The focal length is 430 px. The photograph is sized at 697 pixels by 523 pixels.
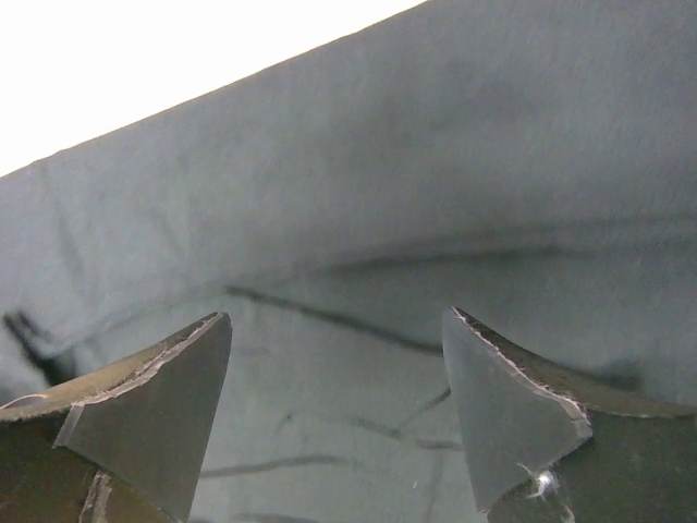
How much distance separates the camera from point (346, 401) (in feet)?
0.679

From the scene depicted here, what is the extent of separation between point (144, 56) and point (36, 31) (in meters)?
0.060

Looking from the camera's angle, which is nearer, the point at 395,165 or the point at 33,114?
the point at 395,165

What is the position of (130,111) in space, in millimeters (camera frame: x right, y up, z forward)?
(-102, 70, 196)

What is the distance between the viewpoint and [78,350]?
24.1 centimetres

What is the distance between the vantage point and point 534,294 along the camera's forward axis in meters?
0.165

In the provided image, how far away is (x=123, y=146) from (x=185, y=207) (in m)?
0.042

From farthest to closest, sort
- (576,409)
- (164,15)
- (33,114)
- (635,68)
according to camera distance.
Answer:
(33,114)
(164,15)
(635,68)
(576,409)

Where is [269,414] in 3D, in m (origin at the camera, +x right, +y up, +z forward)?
(-0.042, -0.077, 0.222)

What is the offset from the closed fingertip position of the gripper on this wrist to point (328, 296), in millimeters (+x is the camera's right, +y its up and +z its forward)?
(-5, 5, 43)

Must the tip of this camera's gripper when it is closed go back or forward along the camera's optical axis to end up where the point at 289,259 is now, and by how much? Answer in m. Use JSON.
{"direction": "forward", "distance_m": 0.043}

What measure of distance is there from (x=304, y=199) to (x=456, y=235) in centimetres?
6.5

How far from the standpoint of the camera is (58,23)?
19.4 centimetres

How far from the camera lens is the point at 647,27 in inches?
5.21

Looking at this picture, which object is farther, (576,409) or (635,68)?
(635,68)

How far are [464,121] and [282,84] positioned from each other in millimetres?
73

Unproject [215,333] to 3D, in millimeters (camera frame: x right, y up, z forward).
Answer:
(-41, -21, 131)

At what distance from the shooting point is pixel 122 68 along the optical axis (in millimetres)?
191

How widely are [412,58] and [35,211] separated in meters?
0.207

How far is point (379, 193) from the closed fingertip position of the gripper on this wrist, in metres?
0.056

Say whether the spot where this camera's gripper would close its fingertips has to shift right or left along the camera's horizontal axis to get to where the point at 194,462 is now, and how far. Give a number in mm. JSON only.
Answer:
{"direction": "left", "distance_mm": 36}

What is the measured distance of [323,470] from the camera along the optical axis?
222 mm

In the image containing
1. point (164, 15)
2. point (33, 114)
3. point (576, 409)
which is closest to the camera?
point (576, 409)

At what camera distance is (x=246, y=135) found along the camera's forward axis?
0.598ft

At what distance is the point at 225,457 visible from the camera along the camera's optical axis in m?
0.240

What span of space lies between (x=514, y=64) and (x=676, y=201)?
7.1 cm

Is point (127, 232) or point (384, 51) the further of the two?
point (127, 232)
